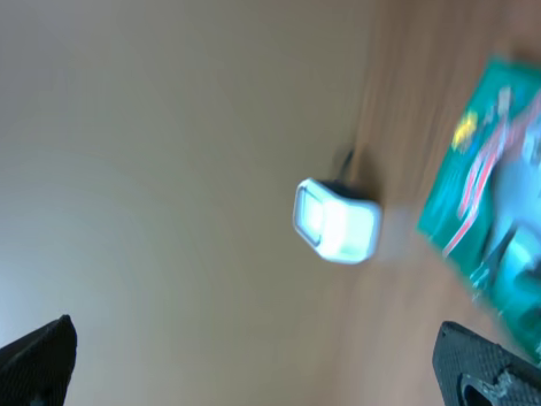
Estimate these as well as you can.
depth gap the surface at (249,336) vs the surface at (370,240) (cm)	29
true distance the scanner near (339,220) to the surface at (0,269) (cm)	65
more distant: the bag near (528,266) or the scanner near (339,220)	scanner
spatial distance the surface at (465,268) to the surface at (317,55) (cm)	40
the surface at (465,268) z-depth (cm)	26
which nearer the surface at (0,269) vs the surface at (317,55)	surface at (317,55)
